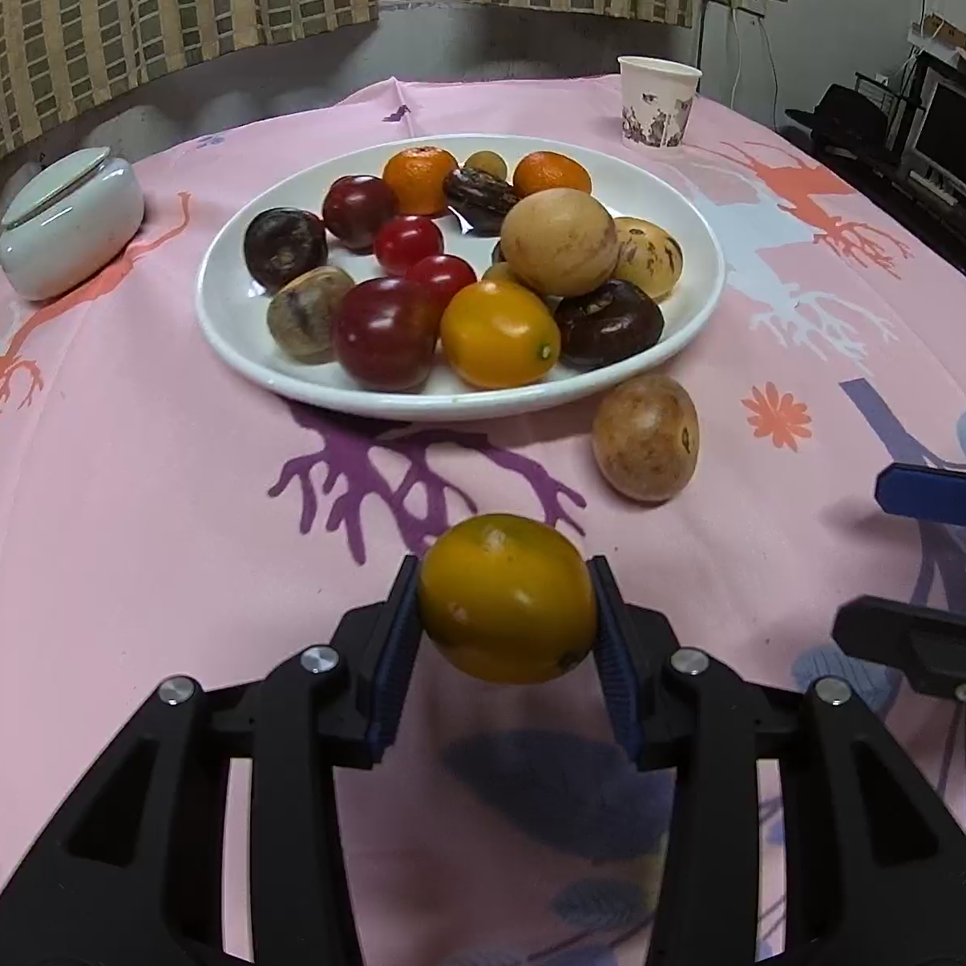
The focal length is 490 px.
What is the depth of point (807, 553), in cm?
14.9
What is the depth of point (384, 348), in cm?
15.4
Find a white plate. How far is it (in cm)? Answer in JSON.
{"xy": [228, 300], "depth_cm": 19.6}
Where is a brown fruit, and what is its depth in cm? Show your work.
Position in the image: (647, 422)
Opposite edges: (645, 375), (645, 502)
Span in the image = 502 - 375 = 127 px
Real span ≈ 4.0 cm
Distance = focal length * real span / span in the image = 490 * 4.0 / 127 = 15.4 cm
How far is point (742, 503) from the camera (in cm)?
16.1
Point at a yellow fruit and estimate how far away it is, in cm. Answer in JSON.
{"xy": [504, 589], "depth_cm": 9.3}
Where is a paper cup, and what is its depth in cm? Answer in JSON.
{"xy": [660, 90], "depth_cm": 30.6}
